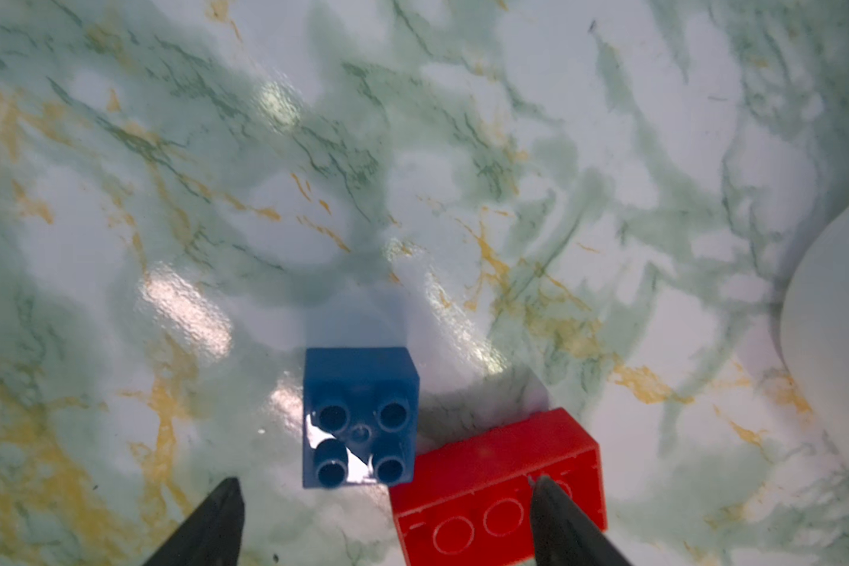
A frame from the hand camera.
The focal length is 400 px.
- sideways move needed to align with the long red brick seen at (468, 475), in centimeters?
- 2.7 centimeters right
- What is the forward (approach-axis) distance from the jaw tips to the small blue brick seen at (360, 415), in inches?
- 0.8 inches
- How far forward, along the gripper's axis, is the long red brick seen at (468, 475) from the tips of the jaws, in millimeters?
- 20 millimeters
